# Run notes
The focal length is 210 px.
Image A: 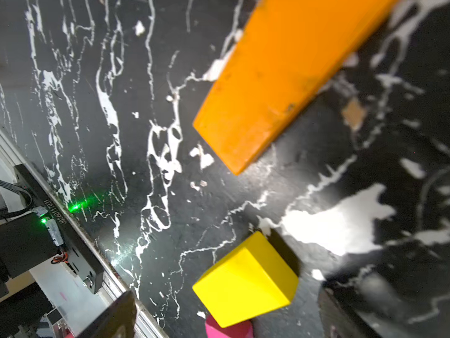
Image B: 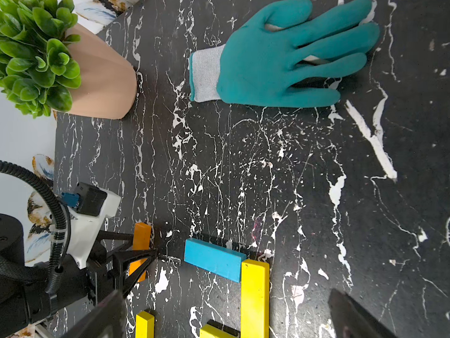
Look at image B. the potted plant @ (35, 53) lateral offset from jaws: Left 24 cm
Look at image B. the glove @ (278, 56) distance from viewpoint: 23 cm
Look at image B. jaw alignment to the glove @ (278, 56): Right 5 cm, then up 10 cm
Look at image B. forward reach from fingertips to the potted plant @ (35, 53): 23 cm
